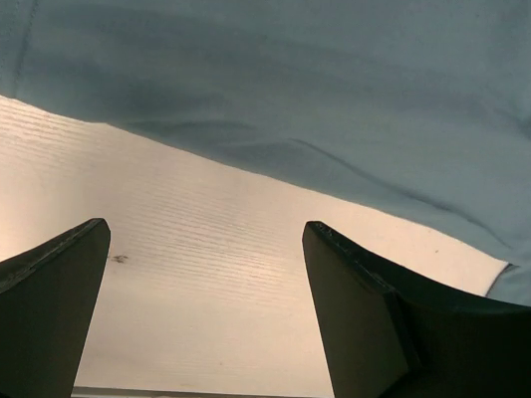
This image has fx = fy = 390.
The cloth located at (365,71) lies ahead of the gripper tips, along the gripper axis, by 10 centimeters.
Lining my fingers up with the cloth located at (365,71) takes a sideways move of 8 centimeters right.
